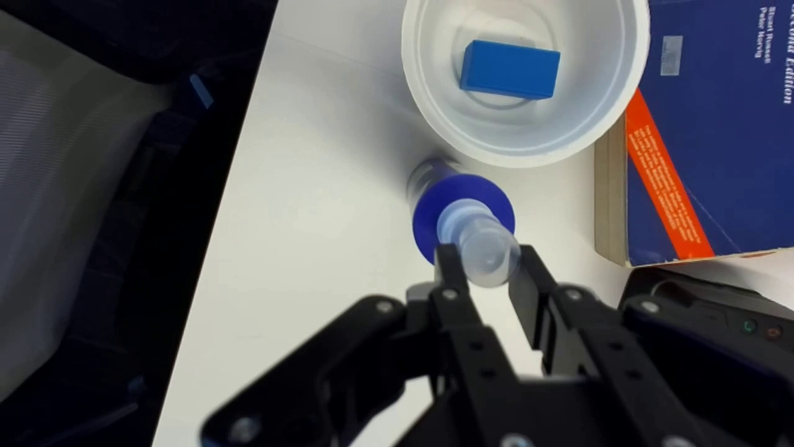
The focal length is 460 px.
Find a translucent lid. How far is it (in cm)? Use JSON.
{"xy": [469, 228], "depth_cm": 18.1}
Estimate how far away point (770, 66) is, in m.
0.310
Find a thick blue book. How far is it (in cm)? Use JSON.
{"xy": [696, 153], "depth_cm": 32.0}
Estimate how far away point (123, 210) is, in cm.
79.3
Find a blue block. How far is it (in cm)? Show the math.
Position in the image: (511, 70)
Endpoints: (463, 63), (556, 77)
Size in pixels = √((556 − 463)² + (77 − 63)²) = 94 px
True size ≈ 6.4 cm
Distance = focal length × true size ÷ size in pixels = 460 × 6.4 ÷ 94 = 31.3 cm
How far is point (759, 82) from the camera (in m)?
0.312
